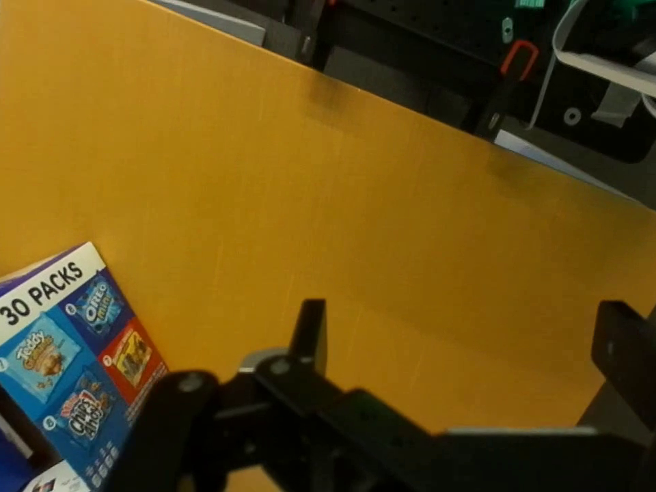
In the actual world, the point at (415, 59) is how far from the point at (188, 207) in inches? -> 13.9 inches
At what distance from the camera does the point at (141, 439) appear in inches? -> 3.7 inches
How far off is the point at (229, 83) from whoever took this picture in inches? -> 25.0 inches
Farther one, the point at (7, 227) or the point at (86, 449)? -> The point at (7, 227)
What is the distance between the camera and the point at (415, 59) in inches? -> 22.8 inches
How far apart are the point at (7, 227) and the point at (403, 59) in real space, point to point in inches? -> 23.1 inches
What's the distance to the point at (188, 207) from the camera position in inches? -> 27.4 inches
